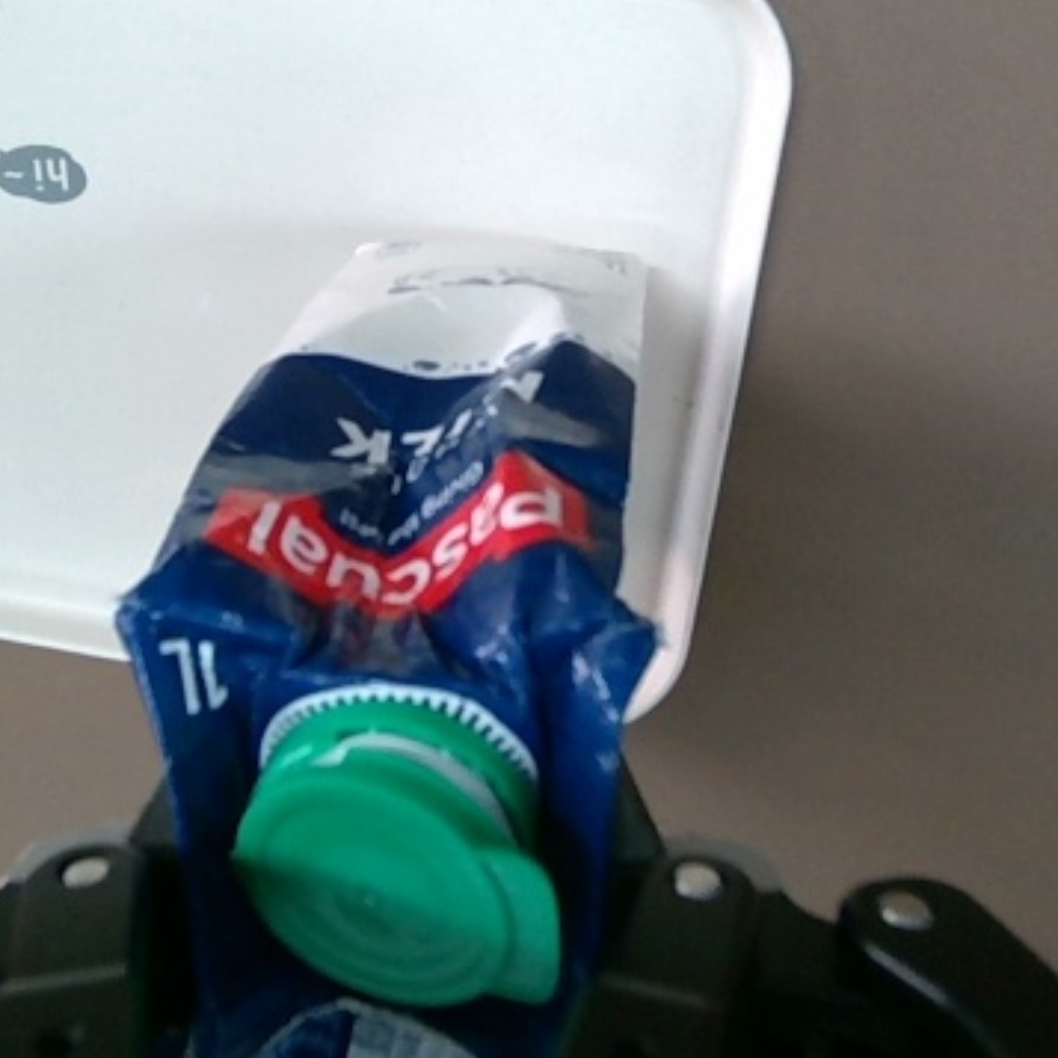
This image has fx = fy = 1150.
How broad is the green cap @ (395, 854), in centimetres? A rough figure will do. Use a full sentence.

From the image, the width of the green cap @ (395, 854) is estimated at 3 centimetres.

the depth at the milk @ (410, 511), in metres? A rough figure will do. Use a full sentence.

The estimated depth of the milk @ (410, 511) from the camera is 0.13 metres.

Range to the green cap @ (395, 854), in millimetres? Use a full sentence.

From the lens, the green cap @ (395, 854) is about 101 millimetres away.

